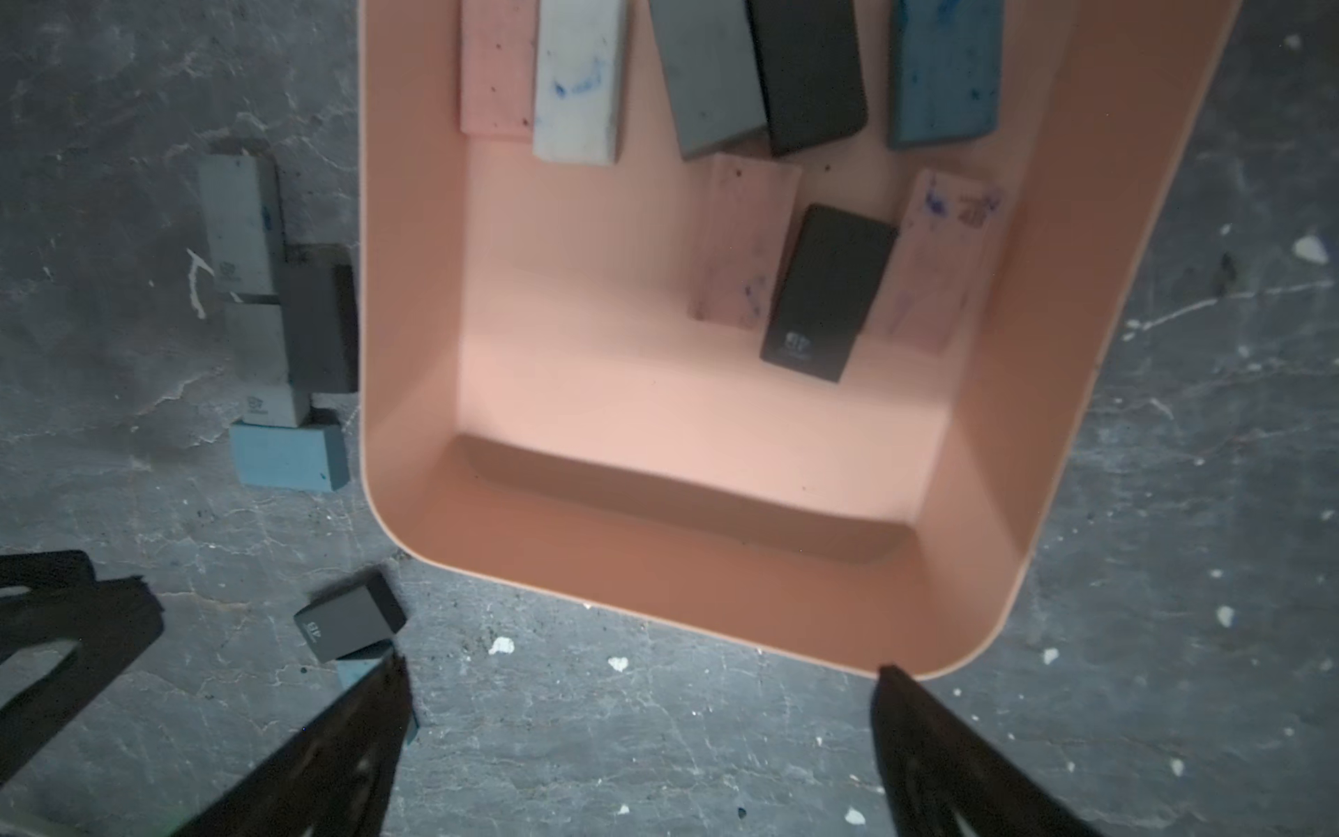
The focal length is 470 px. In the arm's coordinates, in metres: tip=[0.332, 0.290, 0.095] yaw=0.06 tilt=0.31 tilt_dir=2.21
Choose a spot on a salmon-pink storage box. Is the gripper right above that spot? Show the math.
Salmon-pink storage box: pixel (406, 289)
Going straight down, the gripper lands at: (687, 515)
Error right in the image ≈ -0.086 m
Error up in the image ≈ 0.075 m
Image right, in the arm's axes = (cos(yaw), sin(yaw)) = (cos(0.06), sin(0.06)) = (0.998, 0.060)
Image up, in the arm's axes = (-sin(yaw), cos(yaw)) = (-0.060, 0.998)
Move = error right × image right + error up × image up = -0.086 × (0.998, 0.060) + 0.075 × (-0.060, 0.998) = (-0.090, 0.070) m
Goal = tip + move = (0.332, 0.290) + (-0.090, 0.070) = (0.242, 0.360) m
Length of the move = √((-0.090)² + 0.070²) = 0.114 m
Lined up (within 0.02 m)? 0.114 ≥ 0.02, so no
